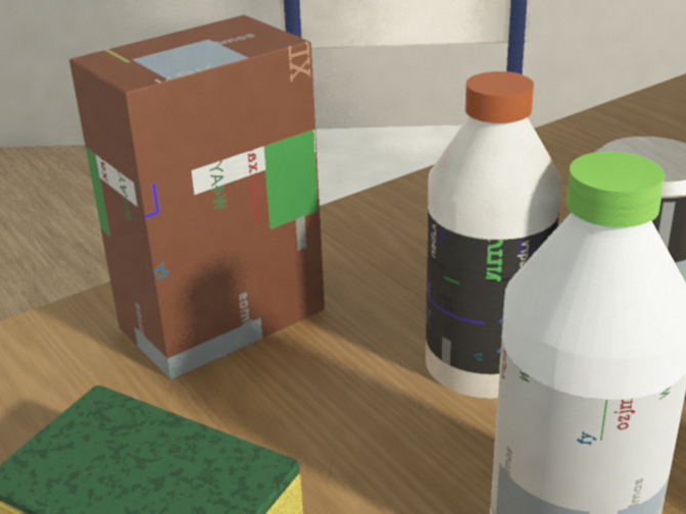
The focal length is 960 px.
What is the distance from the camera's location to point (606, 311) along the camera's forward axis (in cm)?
31.8

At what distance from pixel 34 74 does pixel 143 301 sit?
2.434 m

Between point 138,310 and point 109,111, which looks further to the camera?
point 138,310

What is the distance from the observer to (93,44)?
269.0 centimetres

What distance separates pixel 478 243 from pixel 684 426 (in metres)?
0.136

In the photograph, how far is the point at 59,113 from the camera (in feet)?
9.186

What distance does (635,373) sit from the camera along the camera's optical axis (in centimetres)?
32.1

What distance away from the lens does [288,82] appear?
1.558 feet

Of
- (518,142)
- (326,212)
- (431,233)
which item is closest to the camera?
(518,142)

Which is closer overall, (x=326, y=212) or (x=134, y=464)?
(x=134, y=464)

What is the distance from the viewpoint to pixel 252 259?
50.7 cm

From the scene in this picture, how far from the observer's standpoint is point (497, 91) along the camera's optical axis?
42.4cm

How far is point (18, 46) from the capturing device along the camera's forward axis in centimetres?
269.5

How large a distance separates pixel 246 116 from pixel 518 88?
0.131 meters

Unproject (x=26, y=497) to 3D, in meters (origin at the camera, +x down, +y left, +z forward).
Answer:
(0.096, 0.126, 0.382)

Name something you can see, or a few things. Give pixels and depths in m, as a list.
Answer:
- bottle (484, 228): 0.436 m
- box (205, 186): 0.469 m

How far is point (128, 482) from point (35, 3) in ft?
8.190

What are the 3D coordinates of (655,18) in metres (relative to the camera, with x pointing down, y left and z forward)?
(-0.651, -0.854, 2.642)
